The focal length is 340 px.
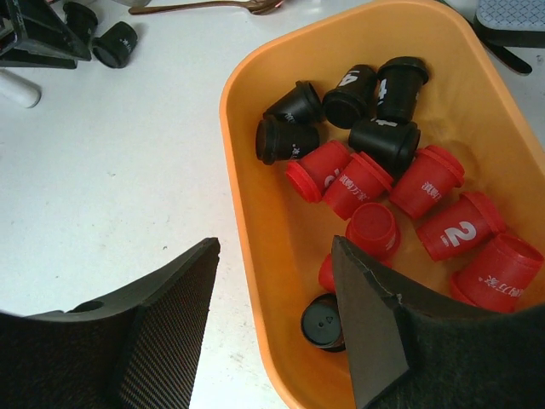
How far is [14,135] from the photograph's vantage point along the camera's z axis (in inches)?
15.29

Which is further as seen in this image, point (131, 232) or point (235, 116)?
point (131, 232)

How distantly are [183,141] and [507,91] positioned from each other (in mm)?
251

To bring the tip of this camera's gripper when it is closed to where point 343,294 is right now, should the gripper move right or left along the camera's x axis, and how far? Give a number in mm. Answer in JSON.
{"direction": "right", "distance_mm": 31}

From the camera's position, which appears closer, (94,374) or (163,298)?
(94,374)

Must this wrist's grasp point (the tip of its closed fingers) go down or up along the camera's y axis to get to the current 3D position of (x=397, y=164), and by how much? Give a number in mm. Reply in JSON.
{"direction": "up", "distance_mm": 46}

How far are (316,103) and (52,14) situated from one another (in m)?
0.287

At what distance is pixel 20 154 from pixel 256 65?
0.310 meters

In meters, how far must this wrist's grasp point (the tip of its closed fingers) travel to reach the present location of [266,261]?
0.059

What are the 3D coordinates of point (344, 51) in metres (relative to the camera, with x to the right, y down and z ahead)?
(0.051, -0.115, 0.247)

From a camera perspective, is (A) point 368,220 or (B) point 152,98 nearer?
(A) point 368,220

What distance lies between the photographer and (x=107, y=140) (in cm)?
34.3

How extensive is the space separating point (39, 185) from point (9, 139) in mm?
91

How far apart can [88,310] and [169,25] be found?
37.9 centimetres

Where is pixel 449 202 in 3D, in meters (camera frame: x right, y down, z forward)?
(0.117, -0.003, 0.223)

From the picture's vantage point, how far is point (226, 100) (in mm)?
230

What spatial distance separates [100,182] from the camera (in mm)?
329

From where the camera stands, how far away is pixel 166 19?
0.372 meters

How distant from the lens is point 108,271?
0.296 meters

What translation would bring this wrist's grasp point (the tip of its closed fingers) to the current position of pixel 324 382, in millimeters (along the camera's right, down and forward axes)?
(34, 83, 42)

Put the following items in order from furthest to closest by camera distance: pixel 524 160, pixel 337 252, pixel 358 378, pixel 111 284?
1. pixel 111 284
2. pixel 524 160
3. pixel 337 252
4. pixel 358 378

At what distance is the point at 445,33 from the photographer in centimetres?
20.8

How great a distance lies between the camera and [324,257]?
0.241m

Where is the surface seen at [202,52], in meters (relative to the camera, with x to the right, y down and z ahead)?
(-0.075, -0.158, 0.341)

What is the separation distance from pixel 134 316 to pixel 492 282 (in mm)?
182

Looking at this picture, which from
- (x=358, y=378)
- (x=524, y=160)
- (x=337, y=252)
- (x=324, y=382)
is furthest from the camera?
(x=324, y=382)

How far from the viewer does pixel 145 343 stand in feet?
0.232
